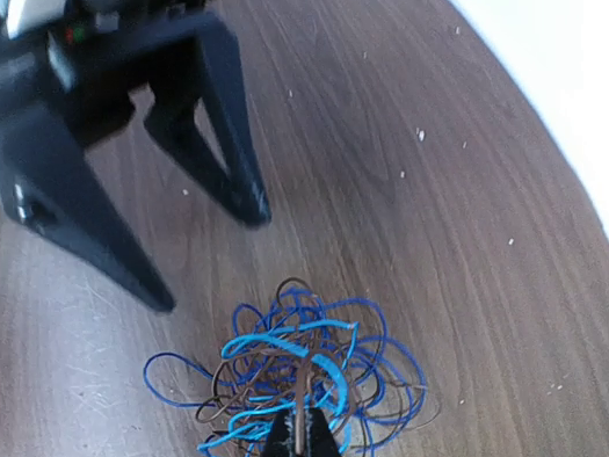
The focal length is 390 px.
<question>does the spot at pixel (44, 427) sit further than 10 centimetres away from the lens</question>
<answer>yes</answer>
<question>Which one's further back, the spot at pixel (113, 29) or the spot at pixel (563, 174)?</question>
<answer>The spot at pixel (563, 174), by depth.</answer>
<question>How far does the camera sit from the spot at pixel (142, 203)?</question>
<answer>It's 33.7 centimetres away.</answer>
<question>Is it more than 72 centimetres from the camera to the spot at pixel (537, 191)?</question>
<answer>no</answer>
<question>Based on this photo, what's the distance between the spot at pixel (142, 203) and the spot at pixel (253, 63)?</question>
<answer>Best guess: 20.3 centimetres.</answer>
